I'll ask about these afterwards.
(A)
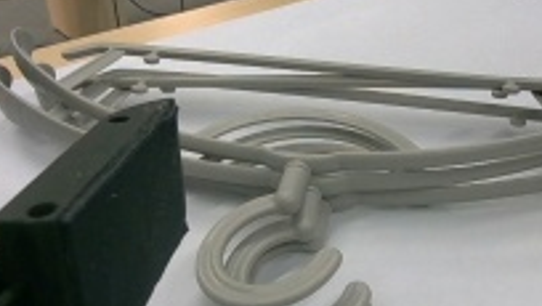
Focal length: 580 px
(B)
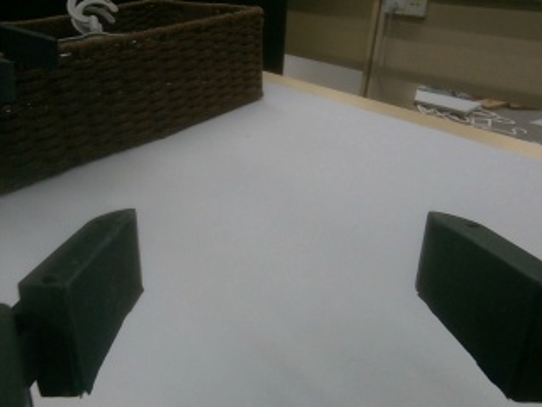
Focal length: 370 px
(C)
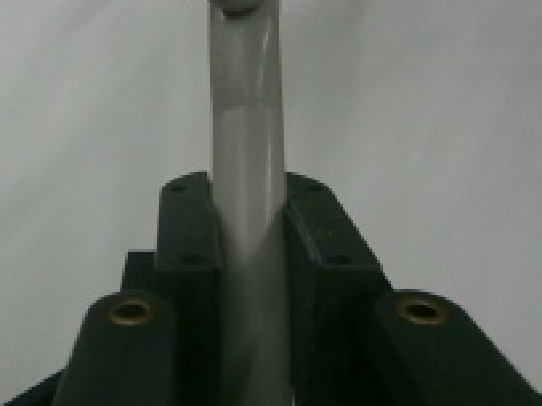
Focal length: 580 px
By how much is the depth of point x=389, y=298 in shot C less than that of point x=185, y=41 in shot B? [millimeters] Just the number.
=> 345
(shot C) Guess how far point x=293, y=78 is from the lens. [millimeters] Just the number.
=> 312
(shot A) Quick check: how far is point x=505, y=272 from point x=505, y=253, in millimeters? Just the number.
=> 12
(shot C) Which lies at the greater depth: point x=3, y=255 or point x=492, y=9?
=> point x=492, y=9
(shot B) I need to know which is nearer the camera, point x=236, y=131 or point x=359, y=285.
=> point x=359, y=285
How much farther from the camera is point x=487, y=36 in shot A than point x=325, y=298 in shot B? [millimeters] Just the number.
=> 245
